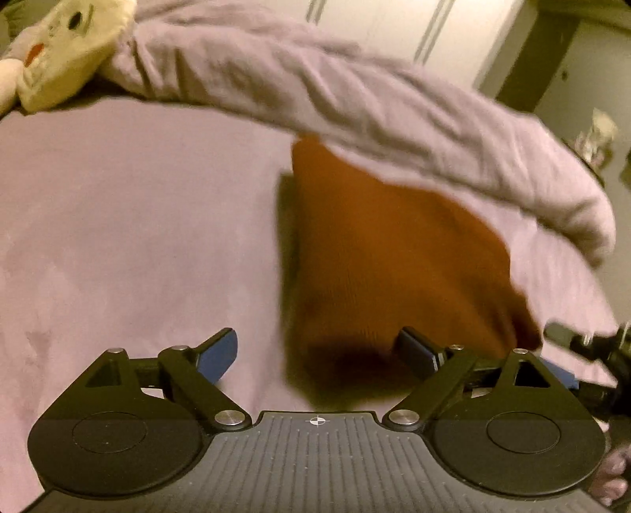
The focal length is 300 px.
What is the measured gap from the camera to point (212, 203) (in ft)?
0.915

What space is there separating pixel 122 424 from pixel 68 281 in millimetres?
192

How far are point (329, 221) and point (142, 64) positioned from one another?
436 mm

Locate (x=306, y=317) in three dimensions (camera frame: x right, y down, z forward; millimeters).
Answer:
(-5, 35, 181)

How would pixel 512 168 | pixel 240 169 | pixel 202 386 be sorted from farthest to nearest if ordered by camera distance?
pixel 512 168, pixel 240 169, pixel 202 386

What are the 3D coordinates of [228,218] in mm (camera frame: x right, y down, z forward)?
(-82, -42, 272)

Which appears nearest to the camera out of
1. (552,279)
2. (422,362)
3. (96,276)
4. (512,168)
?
(422,362)

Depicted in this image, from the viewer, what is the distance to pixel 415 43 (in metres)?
1.531

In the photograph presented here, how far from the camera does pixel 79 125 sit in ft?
0.978

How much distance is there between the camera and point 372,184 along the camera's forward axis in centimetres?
27.1

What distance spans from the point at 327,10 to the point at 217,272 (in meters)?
2.082

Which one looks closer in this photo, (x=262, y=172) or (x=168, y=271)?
(x=168, y=271)

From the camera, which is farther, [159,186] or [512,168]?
[512,168]

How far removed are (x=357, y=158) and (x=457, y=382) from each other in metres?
0.399

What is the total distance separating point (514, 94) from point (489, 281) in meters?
3.205

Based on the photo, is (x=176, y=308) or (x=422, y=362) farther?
(x=176, y=308)

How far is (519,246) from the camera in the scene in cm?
41.6

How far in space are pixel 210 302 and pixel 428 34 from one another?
219.2cm

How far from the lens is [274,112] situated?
1.337ft

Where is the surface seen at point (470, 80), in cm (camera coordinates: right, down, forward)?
(114.8, -133.0, 163.1)

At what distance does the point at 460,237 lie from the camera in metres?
0.261

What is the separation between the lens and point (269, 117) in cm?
41.3

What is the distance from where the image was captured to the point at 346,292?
180 mm
